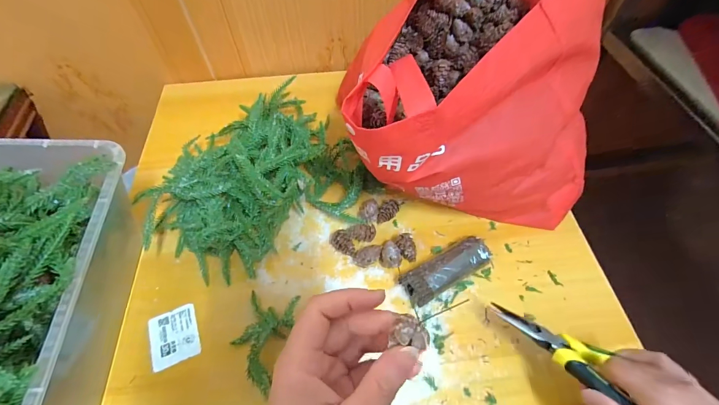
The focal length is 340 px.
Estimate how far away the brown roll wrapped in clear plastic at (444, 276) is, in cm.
39.3
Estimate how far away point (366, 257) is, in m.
0.399
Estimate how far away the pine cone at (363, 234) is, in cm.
41.7
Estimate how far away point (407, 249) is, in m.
0.399
